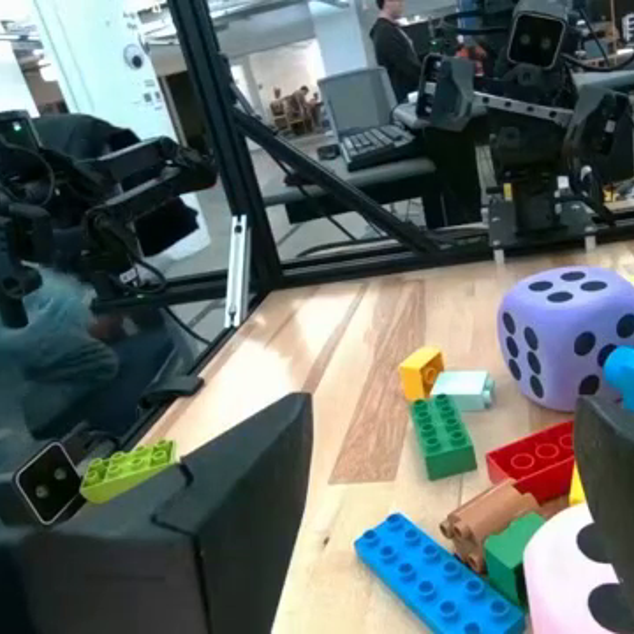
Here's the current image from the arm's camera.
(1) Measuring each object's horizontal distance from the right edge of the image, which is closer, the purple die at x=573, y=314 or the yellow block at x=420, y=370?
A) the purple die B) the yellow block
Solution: A) the purple die
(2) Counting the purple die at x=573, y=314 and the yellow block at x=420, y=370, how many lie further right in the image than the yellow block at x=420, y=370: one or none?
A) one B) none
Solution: A) one
